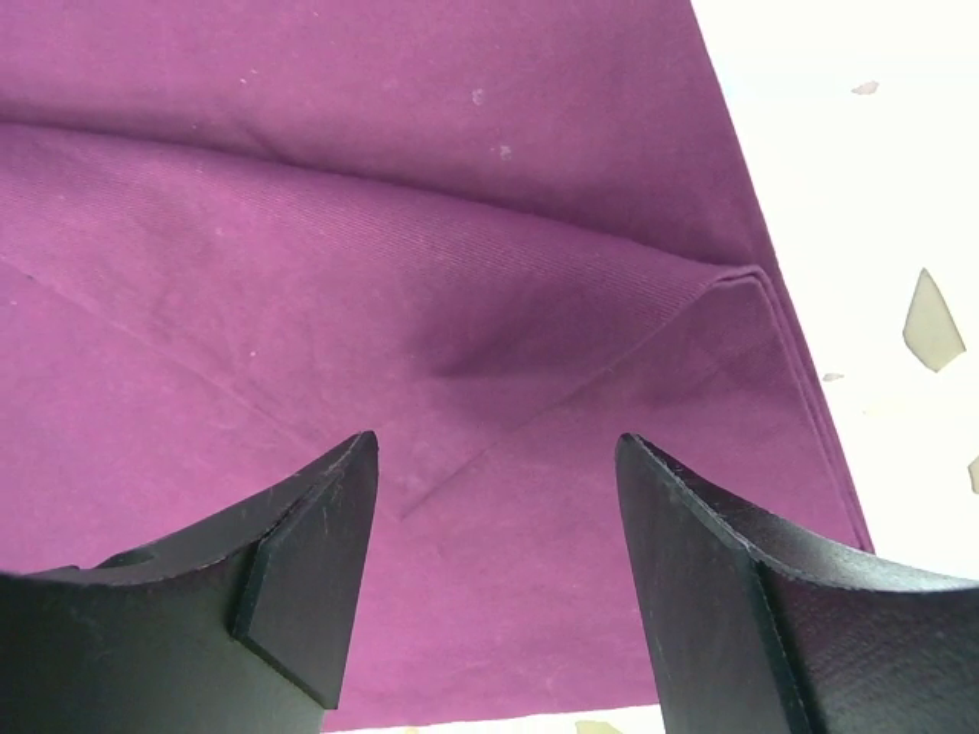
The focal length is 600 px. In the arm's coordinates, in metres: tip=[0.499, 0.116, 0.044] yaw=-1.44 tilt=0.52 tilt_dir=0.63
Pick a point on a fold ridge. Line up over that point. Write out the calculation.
Fold ridge: at (505, 233)
Going straight down, the gripper lands at: (523, 398)
Offset right in the image ≈ -0.005 m
Offset up in the image ≈ 0.047 m
Image right, in the arm's axes = (cos(yaw), sin(yaw)) = (cos(-1.44), sin(-1.44)) = (0.130, -0.991)
Image up, in the arm's axes = (-sin(yaw), cos(yaw)) = (0.991, 0.130)
Move = offset right * image right + offset up * image up = -0.005 * (0.130, -0.991) + 0.047 * (0.991, 0.130) = (0.046, 0.011) m
Target = tip + move = (0.499, 0.116) + (0.046, 0.011) = (0.545, 0.127) m
Distance to move = sqrt(0.046^2 + 0.011^2) = 0.047 m
Lined up before the move (within 0.02 m)? 0.047 >= 0.02, so no
